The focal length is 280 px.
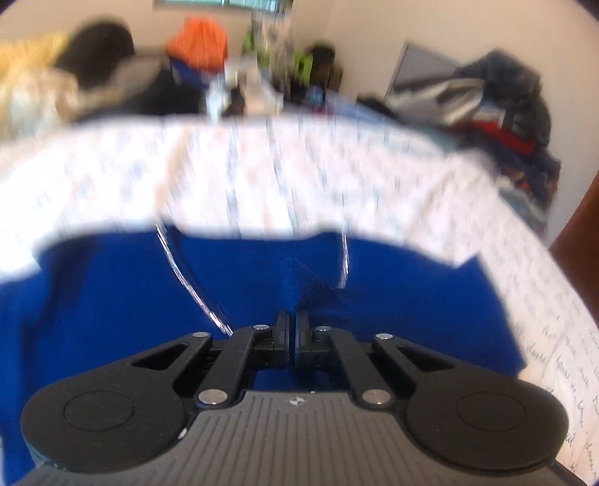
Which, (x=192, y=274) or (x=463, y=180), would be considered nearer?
(x=192, y=274)

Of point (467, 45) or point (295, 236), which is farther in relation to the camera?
point (467, 45)

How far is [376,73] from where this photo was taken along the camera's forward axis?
1.972m

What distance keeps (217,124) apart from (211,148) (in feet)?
0.332

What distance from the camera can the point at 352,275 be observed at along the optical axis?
0.222 metres

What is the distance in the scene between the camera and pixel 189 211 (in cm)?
24.3

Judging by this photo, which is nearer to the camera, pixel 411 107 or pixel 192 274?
pixel 192 274

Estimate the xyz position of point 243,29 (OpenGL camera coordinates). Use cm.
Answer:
(-40.8, 173.2, -164.0)

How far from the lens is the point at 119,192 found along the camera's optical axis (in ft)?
0.800

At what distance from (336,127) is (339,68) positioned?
215.7 centimetres

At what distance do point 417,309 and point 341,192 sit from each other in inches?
6.74

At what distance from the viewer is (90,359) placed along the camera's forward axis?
0.122 metres

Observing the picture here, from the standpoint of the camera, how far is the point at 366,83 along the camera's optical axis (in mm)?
2090

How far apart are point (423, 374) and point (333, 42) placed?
292.5 cm

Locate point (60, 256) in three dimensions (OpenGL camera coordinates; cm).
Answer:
(-18.8, -0.5, -16.4)

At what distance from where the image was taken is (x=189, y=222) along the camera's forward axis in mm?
233

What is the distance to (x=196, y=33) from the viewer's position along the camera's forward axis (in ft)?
3.003

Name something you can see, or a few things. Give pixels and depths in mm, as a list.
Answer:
- blue sweater (112, 299): 156 mm
- white sheet (261, 168): 327 mm
